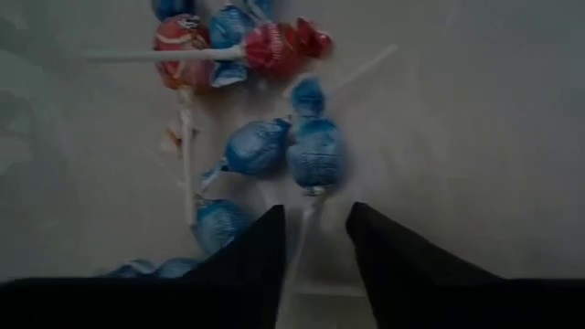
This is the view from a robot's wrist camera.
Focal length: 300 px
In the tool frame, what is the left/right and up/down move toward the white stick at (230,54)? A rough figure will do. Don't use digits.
left: four centimetres, up: six centimetres

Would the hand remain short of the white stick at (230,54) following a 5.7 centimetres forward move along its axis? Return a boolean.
false

